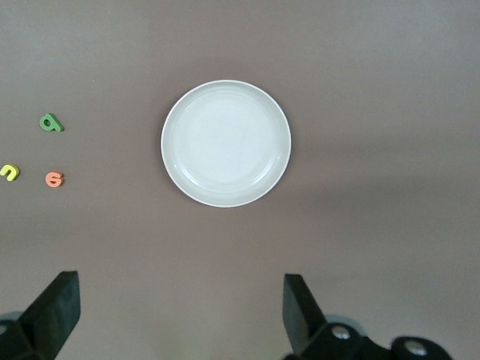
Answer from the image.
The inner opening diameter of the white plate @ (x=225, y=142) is 187 mm.
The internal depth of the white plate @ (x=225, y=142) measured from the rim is 19 mm.
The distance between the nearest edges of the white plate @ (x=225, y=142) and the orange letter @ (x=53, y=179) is 170 mm.
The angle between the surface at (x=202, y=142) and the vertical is 88°.
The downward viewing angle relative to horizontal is 73°.
